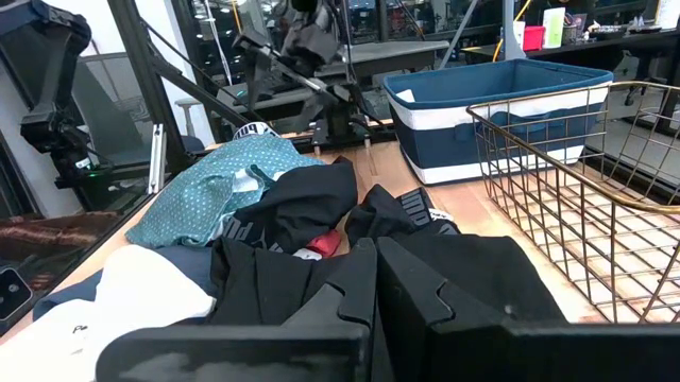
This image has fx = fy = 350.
1. What is the distance between the camera and the spot at [273, 94], in m? Reply in plain English.
The spot at [273, 94] sits about 1.167 m away.
2. What distance is there between the spot at [126, 327] and the spot at [205, 184], in m? Reply in plain English.
0.219 m or so.
3. Which would the camera see as farther away: the spot at [205, 184] or the spot at [478, 74]? Reply in plain English.
My answer is the spot at [478, 74].
4. Identify the one closer to the camera: the spot at [295, 54] or the spot at [126, 327]. Reply in plain English.
the spot at [126, 327]
5. What's the straight distance from the spot at [273, 94] over to the spot at [73, 183], in m? Reply in plain English.
Around 0.621 m.
6. Tell me which of the spot at [73, 183] and the spot at [271, 310] is more distant from the lens. Reply in plain English.
Probably the spot at [73, 183].
7. What's the as-the-crow-flies distance from the spot at [271, 310] to the spot at [478, 74], in m? Reply in plain English.
My estimate is 0.632 m.
